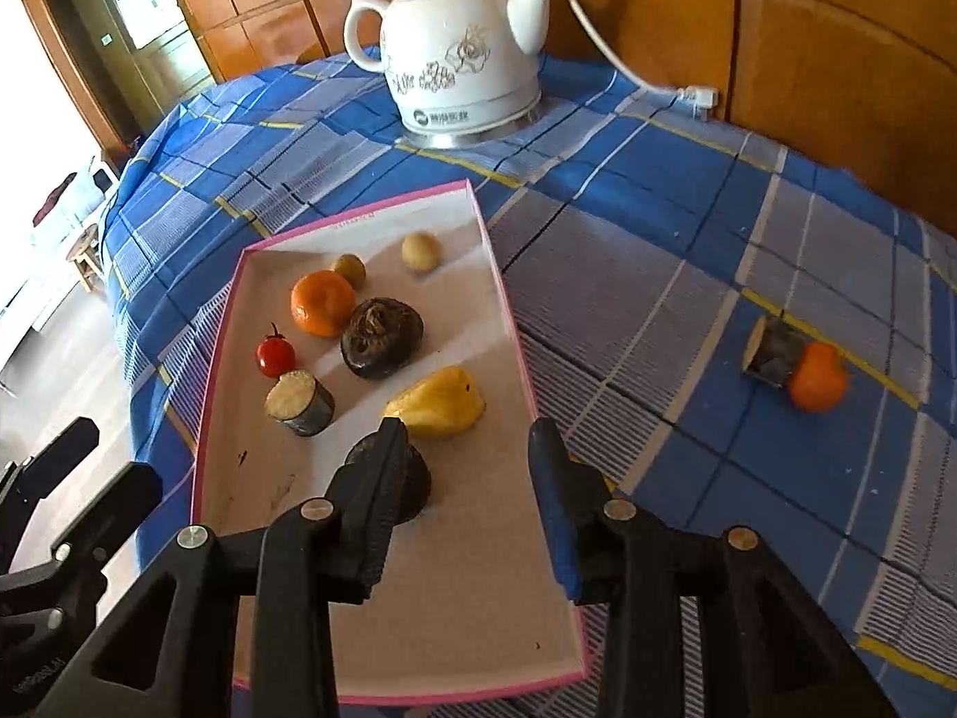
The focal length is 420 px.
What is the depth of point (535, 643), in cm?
14.2
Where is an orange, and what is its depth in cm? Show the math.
Location: (324, 302)
Edges: (308, 333), (334, 271)
Size in the image = √((334 - 308)² + (333 - 271)²) = 67 px
True size ≈ 4.1 cm
Distance from the camera = focal length · true size / size in the image = 420 · 4.1 / 67 = 25.7 cm
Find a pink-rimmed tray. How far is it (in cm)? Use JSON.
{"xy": [466, 613], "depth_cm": 15.5}
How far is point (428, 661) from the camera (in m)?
0.143
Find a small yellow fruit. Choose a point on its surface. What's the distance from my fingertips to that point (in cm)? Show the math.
Where the fingertips would meet: pixel (470, 432), depth ≈ 12.9 cm
Small yellow fruit: pixel (443, 405), depth ≈ 19.4 cm
Forward = object depth - fingertip depth = 19.4 - 12.9 = 6.5 cm
Right of the fingertips ≈ -1.2 cm
Down from the fingertips ≈ 0.5 cm
Straight-line distance = √(forward² + right² + down²) = √(6.5² + (-1.2)² + 0.5²) = 6.6 cm
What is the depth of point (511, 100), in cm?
35.3
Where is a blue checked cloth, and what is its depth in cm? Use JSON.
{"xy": [646, 234], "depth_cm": 26.9}
